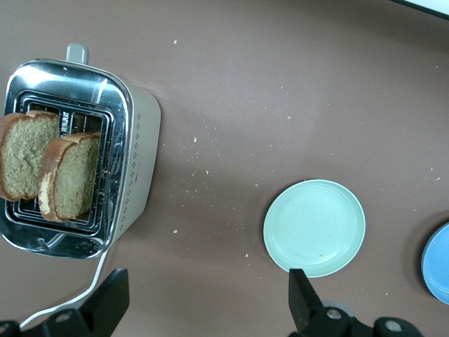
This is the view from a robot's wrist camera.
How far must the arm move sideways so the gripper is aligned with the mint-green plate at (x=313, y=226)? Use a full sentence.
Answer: Measured left/right from the fingertips, the mint-green plate at (x=313, y=226) sits 18.3 cm right.
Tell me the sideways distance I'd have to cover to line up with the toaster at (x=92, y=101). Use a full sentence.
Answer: I need to move sideways to line up with the toaster at (x=92, y=101), and the move is 14.9 cm left.
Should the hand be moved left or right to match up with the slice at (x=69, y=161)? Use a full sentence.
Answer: Horizontally, the slice at (x=69, y=161) is offset from the gripper to the left.
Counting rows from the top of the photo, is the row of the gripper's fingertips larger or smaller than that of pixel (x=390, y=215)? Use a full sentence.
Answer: The row number is larger for the gripper's fingertips.
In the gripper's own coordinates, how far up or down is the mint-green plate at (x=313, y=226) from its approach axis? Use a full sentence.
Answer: The up/down offset of the mint-green plate at (x=313, y=226) from the tool axis, in the tool frame, is 8.0 cm down.
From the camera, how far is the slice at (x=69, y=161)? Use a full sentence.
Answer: The depth of the slice at (x=69, y=161) is 30.4 cm.
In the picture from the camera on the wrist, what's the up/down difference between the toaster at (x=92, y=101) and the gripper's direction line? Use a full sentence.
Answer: To line the gripper up with the toaster at (x=92, y=101) in its own frame, it must move 13.1 cm up.
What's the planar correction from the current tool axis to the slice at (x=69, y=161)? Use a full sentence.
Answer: To line the gripper up with the slice at (x=69, y=161) in its own frame, it should move 16.8 cm left and 6.1 cm up.
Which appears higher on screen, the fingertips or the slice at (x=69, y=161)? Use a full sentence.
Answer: The slice at (x=69, y=161) is higher in the photo.
